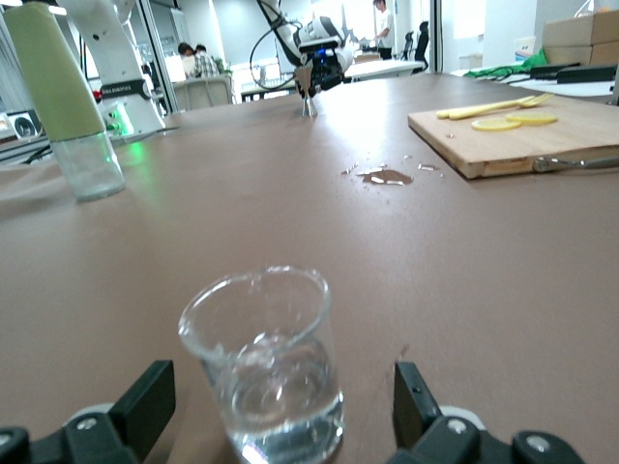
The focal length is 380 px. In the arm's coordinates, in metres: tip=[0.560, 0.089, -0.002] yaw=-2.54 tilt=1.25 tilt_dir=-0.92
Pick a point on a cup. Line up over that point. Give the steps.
Cup: at (256, 329)
Where the gripper would land: (287, 369)
Error right in the image ≈ -0.019 m
Error up in the image ≈ 0.039 m
Image right, in the arm's axes = (cos(yaw), sin(yaw)) = (cos(-2.54), sin(-2.54)) = (-0.824, -0.566)
Image up, in the arm's axes = (-sin(yaw), cos(yaw)) = (0.566, -0.824)
Move = error right × image right + error up × image up = -0.019 × (-0.824, -0.566) + 0.039 × (0.566, -0.824) = (0.038, -0.021) m
Goal = tip + move = (0.560, 0.089) + (0.038, -0.021) = (0.598, 0.068) m
Distance to move = √(0.038² + (-0.021)²) = 0.043 m
Lined up before the move (within 0.02 m)? 0.043 ≥ 0.02, so no
